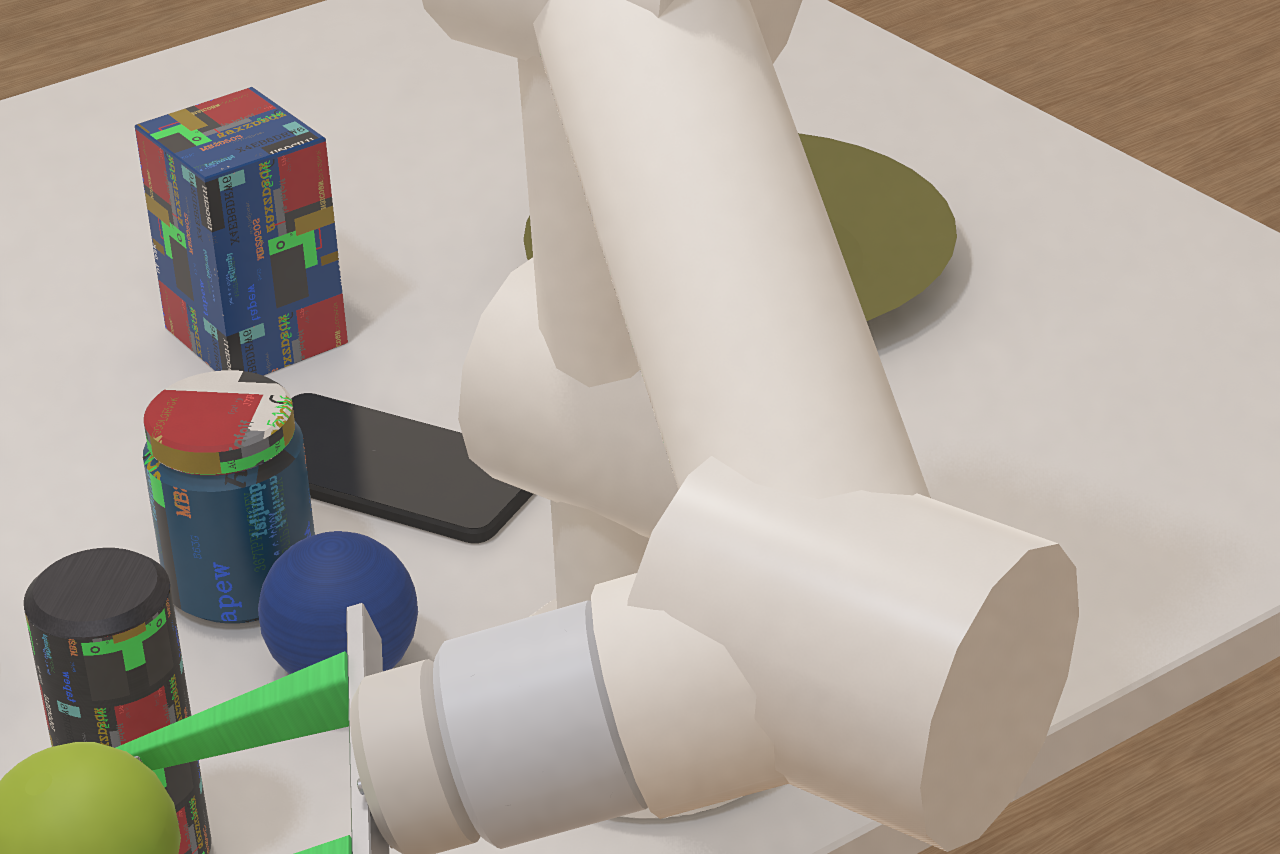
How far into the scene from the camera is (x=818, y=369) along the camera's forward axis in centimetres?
79.7

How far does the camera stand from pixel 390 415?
1292 millimetres

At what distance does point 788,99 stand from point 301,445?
1.730ft

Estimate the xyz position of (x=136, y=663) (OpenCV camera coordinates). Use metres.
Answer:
(-0.182, 0.086, 0.967)

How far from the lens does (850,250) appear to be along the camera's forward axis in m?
1.420

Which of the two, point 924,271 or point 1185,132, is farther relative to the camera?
point 1185,132

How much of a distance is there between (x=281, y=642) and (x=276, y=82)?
0.606 metres

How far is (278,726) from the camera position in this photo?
83.9 cm

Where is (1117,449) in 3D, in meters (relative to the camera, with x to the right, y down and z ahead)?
(0.226, 0.011, 1.262)

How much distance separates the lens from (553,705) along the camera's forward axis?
773mm

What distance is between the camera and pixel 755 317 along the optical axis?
0.803 meters

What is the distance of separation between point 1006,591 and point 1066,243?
706mm

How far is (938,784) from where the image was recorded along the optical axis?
74.8 cm

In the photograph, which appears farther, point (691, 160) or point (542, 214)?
point (542, 214)

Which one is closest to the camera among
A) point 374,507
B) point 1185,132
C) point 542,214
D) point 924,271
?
point 542,214

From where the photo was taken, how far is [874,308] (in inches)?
52.79

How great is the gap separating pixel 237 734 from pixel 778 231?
23.1cm
